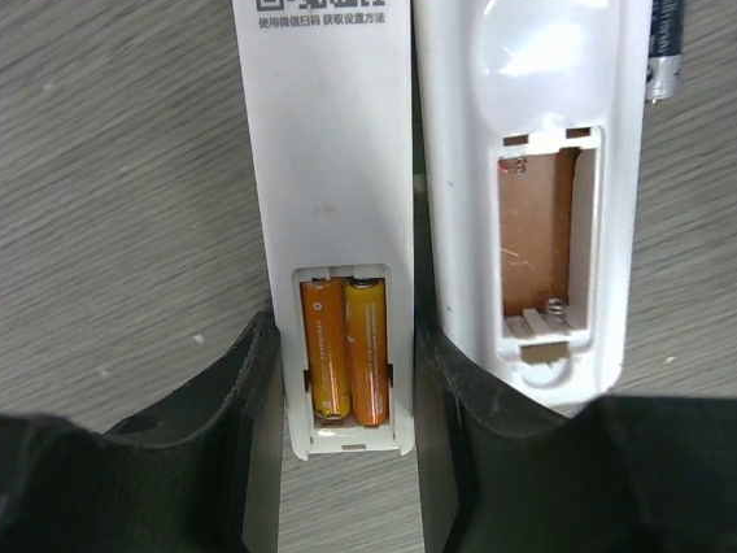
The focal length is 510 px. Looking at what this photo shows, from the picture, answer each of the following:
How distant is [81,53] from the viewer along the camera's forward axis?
4.74 inches

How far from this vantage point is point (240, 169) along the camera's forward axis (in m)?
0.132

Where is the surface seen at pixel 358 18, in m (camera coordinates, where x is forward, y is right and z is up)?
(0.099, -0.002, 0.051)

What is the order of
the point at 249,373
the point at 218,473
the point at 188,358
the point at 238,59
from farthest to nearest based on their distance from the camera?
the point at 188,358, the point at 238,59, the point at 249,373, the point at 218,473

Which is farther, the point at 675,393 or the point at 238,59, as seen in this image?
the point at 675,393

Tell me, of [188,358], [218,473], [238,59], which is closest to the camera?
[218,473]

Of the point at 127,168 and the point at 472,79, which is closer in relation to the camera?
the point at 472,79

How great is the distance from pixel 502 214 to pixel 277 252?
0.182 feet

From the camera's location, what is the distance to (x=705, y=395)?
0.163 m

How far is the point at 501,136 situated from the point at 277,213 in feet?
0.174

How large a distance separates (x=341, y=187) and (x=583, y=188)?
5.9 cm

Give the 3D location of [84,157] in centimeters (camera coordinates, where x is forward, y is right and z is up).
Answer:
(13.1, -7.4, 3.1)

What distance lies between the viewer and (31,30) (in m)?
0.118

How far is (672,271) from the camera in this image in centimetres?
14.4

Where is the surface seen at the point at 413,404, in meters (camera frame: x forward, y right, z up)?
(0.136, 0.012, -0.034)

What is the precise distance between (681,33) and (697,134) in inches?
1.08

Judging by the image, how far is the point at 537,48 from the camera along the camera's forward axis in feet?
0.343

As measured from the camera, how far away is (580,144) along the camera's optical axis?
115 millimetres

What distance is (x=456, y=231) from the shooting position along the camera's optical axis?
123 mm

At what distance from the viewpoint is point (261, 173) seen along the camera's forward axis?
11.1cm

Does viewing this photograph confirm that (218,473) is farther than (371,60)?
No

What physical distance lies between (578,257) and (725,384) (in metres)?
0.076

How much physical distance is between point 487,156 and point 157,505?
3.67 inches
